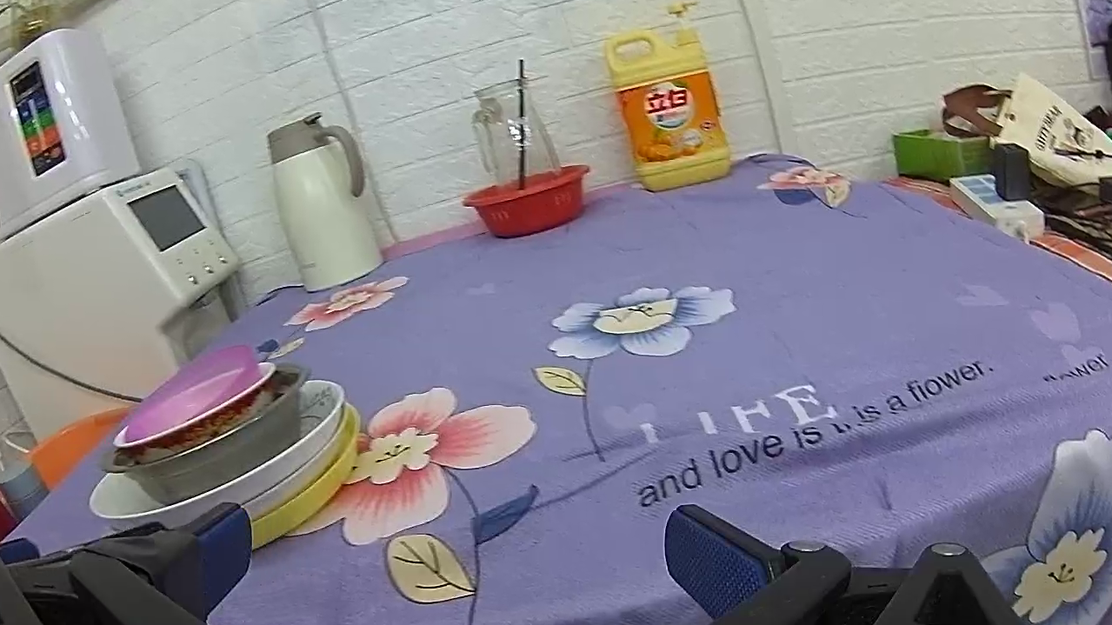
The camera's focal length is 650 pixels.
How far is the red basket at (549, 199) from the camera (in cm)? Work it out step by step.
True size ≈ 14.1 cm
Edges: (482, 218), (583, 190)
Apparent size = √((583 - 482)² + (218 - 190)²) = 105 px
Depth = focal length × true size / apparent size = 650 × 14.1 / 105 = 87.3 cm
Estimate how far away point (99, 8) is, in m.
0.940
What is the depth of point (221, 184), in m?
1.045
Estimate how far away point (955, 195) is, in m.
0.662
